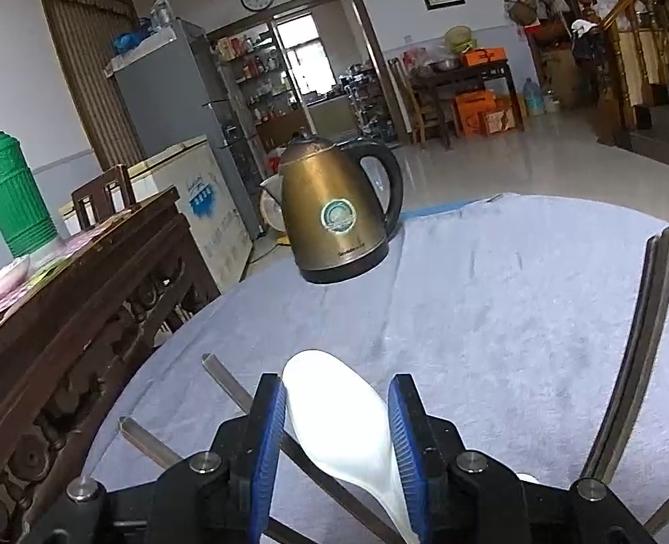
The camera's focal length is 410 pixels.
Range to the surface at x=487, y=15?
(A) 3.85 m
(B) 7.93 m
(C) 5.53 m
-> (A)
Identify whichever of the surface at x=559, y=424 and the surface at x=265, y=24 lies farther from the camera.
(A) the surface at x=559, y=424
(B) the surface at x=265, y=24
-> (B)
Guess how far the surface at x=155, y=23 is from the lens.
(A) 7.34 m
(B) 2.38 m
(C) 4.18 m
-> (B)
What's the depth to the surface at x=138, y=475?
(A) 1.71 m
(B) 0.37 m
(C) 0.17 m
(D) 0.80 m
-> (B)
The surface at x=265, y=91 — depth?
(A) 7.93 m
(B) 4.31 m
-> (B)
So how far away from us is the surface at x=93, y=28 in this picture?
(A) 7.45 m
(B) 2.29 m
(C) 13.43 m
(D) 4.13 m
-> (B)
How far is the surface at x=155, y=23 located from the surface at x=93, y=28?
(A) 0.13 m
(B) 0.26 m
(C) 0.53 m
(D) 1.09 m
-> (C)
